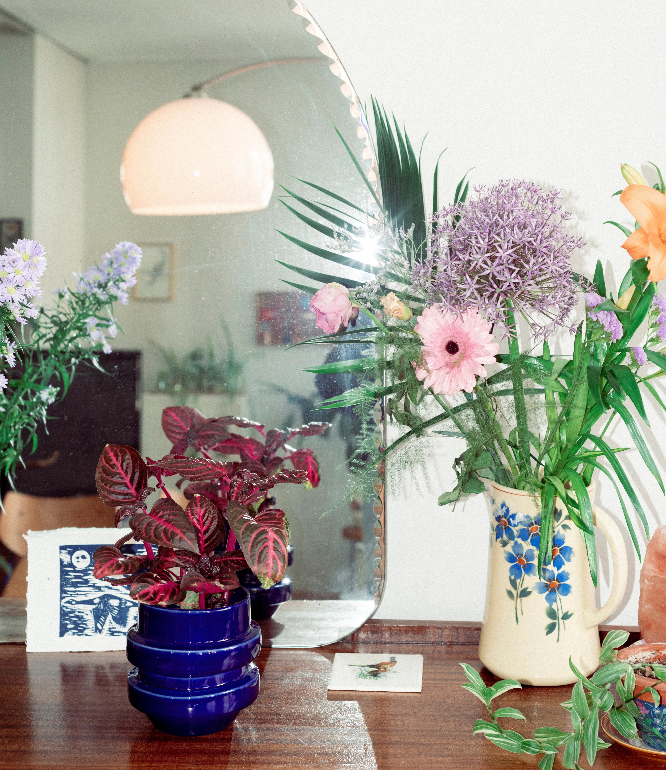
Taking its longest dimension, the bird coaster at x=376, y=672 measures about 0.1 metres.
Of the blue glossy vase at x=193, y=665 and the bird coaster at x=376, y=672, the more remote from the camera is the bird coaster.
